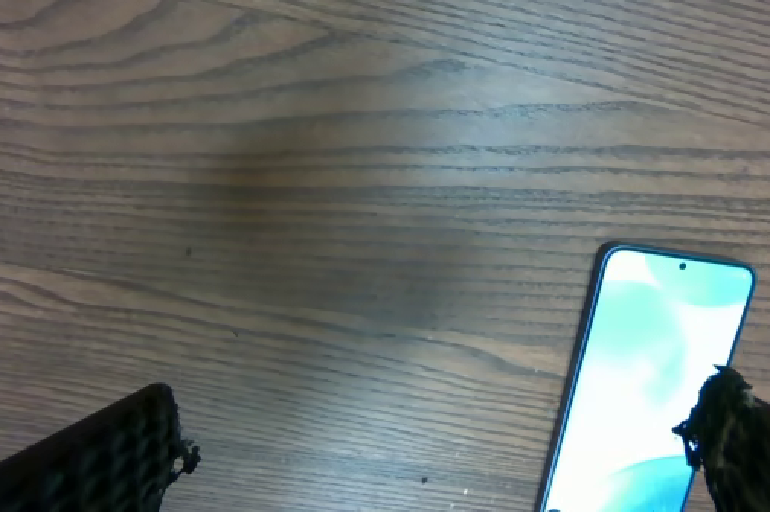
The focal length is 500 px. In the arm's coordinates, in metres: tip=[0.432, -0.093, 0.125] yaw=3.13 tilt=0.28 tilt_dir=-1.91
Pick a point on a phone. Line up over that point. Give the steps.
Phone: at (667, 304)
Going straight down, the gripper lands at: (397, 258)
Offset right in the picture ~ 0.124 m
Offset up in the picture ~ -0.022 m
Picture right, in the arm's axes = (cos(yaw), sin(yaw)) = (cos(3.13), sin(3.13)) = (-1.000, 0.012)
Picture up, in the arm's axes = (-sin(yaw), cos(yaw)) = (-0.012, -1.000)
Move = offset right * picture right + offset up * picture up = 0.124 * (-1.000, 0.012) + (-0.022) * (-0.012, -1.000) = (-0.124, 0.023) m
Target = tip + move = (0.432, -0.093) + (-0.124, 0.023) = (0.308, -0.070) m
Length of the move = sqrt((-0.124)**2 + 0.023**2) = 0.126 m
Lined up before the move (within 0.02 m)? 0.126 >= 0.02, so no
